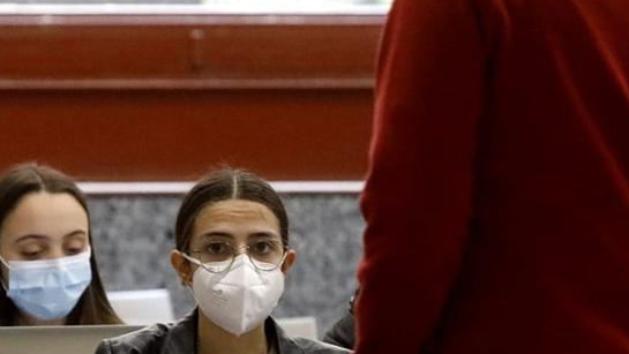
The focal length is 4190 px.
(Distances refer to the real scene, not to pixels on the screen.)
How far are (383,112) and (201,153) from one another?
27.7ft

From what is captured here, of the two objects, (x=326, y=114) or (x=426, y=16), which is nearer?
(x=426, y=16)

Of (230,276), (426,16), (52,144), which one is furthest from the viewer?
(52,144)

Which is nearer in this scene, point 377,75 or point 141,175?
point 377,75

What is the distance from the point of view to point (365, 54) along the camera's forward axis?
1322 centimetres

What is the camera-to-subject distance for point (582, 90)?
4713 mm

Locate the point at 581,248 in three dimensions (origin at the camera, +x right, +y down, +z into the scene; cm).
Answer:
(30, 8, 463)

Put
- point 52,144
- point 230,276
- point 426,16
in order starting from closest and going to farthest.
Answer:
point 426,16 < point 230,276 < point 52,144

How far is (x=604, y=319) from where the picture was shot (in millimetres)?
4636

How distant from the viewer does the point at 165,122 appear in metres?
13.0

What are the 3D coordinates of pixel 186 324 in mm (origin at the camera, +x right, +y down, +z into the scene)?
(-240, 277, 7864)

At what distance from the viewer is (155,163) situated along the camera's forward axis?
42.6 feet

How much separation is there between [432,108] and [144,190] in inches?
327

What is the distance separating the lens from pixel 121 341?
7.78 m

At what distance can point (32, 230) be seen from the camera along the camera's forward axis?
32.1 ft

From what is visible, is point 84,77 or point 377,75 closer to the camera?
point 377,75

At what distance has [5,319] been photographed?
971 centimetres

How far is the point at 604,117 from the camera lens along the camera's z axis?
186 inches

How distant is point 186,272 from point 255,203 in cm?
20

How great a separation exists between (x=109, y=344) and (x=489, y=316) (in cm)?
321

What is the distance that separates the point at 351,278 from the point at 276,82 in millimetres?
663

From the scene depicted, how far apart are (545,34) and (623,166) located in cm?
18

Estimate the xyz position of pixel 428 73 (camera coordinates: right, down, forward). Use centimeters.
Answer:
(12, -11, 455)
